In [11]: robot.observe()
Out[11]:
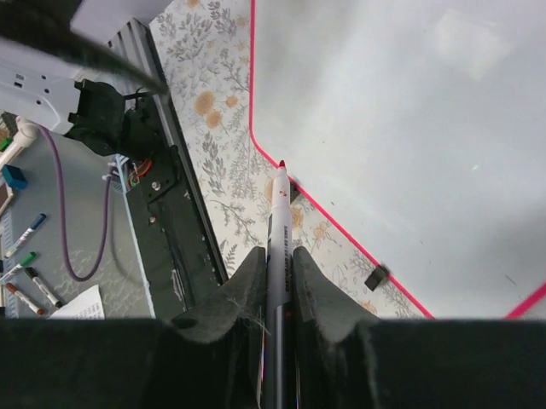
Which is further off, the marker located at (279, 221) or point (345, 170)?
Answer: point (345, 170)
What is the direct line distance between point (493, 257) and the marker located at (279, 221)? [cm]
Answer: roughly 18.8 cm
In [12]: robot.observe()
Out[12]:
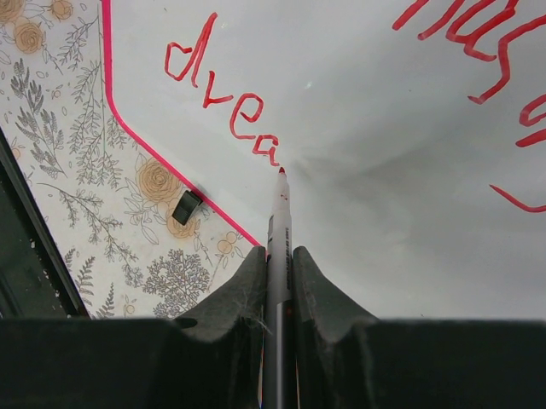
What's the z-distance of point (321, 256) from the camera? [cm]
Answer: roughly 24.0 cm
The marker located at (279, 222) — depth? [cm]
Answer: roughly 15.2 cm
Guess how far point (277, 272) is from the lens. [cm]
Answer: roughly 12.6 cm
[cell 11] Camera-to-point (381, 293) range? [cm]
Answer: roughly 38.9 cm
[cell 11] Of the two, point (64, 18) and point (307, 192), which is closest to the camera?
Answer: point (64, 18)
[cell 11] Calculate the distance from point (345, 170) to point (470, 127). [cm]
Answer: roughly 13.6 cm
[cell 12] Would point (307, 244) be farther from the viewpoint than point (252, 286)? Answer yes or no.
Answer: yes
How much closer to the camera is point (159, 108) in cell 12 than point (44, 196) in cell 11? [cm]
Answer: 51.6 cm
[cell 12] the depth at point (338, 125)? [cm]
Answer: roughly 17.3 cm
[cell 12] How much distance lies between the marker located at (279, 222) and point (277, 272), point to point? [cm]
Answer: roughly 3.1 cm
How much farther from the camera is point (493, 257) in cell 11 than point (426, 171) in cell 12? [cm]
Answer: 9.8 cm
